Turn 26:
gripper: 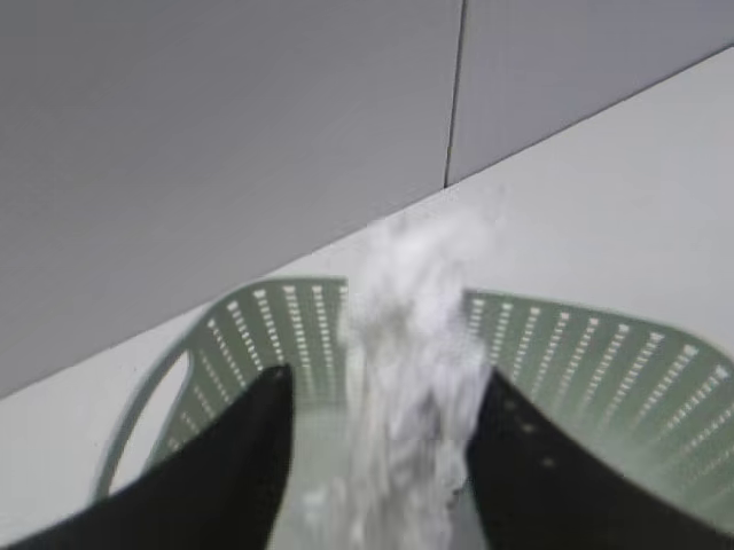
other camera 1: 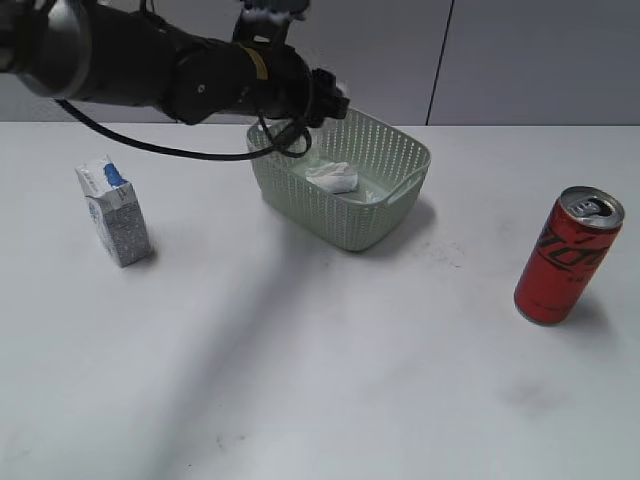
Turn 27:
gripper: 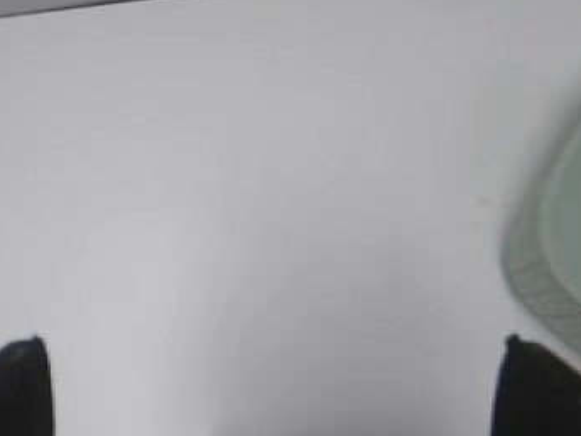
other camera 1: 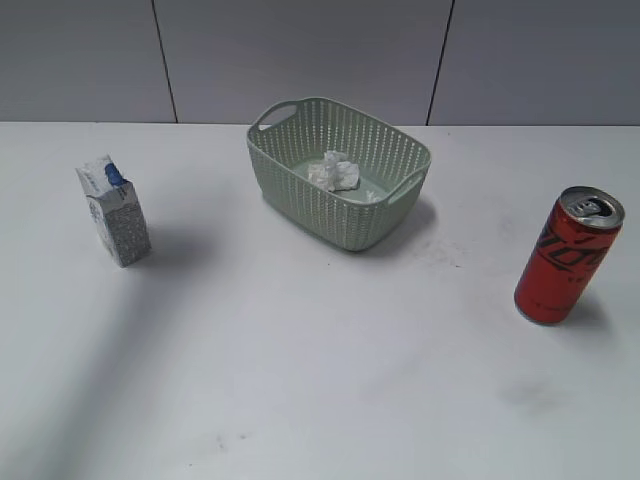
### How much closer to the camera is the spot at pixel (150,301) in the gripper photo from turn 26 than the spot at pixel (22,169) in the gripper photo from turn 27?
7.5 centimetres

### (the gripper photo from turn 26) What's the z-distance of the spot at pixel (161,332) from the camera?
32.7 centimetres

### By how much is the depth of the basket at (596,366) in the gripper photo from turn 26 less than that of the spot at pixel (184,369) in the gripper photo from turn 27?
16.9 centimetres

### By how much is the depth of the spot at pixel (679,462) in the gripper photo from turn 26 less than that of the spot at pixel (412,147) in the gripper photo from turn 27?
21.1 centimetres

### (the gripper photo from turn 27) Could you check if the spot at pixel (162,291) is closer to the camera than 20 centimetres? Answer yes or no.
no

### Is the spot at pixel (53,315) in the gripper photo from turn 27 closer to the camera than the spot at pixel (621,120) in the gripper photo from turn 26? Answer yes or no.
yes

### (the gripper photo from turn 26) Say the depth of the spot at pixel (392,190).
37.5 centimetres

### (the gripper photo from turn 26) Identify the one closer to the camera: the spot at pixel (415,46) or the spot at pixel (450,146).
the spot at pixel (415,46)

